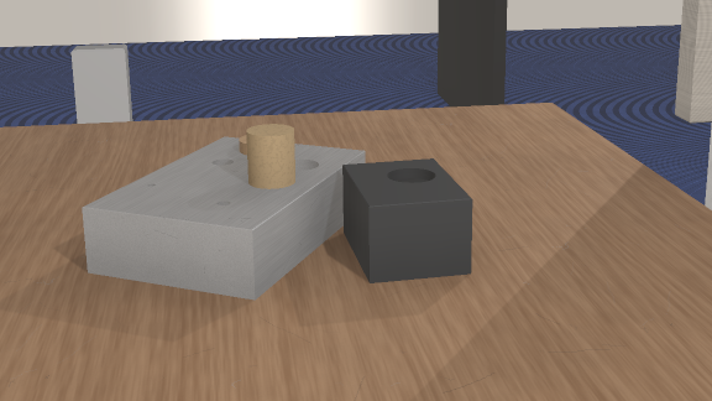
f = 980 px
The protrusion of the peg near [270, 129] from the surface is 3.4 centimetres.
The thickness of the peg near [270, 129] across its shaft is 3.0 centimetres.
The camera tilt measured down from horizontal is 19°.
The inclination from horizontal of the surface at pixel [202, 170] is 0°.
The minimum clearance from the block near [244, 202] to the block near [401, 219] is 0.5 centimetres.
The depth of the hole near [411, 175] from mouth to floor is 0.7 centimetres.
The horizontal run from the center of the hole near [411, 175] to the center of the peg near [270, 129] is 8.8 centimetres.
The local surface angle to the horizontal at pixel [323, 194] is 90°.
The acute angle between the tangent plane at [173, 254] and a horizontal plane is 90°.
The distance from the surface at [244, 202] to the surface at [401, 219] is 9.4 centimetres.
